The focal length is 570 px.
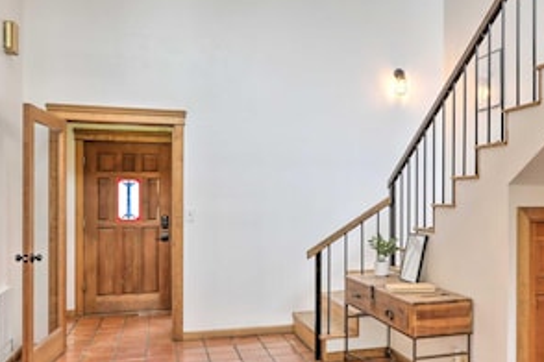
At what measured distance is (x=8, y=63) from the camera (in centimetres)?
497

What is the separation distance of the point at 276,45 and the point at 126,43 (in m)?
1.41

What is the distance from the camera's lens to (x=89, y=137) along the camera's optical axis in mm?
6895

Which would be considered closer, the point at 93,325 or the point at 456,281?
the point at 456,281

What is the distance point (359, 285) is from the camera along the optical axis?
435cm

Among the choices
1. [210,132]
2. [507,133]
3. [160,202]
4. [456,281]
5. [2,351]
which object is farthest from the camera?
[160,202]

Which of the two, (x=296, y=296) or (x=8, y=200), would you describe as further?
(x=296, y=296)

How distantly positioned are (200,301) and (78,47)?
262 centimetres

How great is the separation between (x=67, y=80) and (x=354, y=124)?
9.04 feet

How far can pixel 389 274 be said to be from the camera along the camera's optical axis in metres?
4.48

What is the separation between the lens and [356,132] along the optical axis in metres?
6.03

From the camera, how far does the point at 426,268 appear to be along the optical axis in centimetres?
407

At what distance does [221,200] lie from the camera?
18.9 feet

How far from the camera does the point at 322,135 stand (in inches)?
235

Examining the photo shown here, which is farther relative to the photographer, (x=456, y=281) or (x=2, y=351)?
(x=2, y=351)

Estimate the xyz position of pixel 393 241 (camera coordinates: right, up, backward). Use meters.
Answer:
(1.03, -0.51, -4.70)

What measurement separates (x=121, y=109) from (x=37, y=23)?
1007mm

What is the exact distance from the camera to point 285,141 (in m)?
5.89

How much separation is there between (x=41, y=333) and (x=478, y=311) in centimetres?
354

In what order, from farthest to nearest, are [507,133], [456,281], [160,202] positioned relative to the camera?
[160,202], [456,281], [507,133]

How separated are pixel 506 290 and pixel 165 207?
16.0 feet

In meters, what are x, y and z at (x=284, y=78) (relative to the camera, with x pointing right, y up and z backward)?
(0.15, 1.04, -5.91)

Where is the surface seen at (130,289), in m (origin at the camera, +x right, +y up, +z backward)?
(-1.63, -1.29, -7.11)
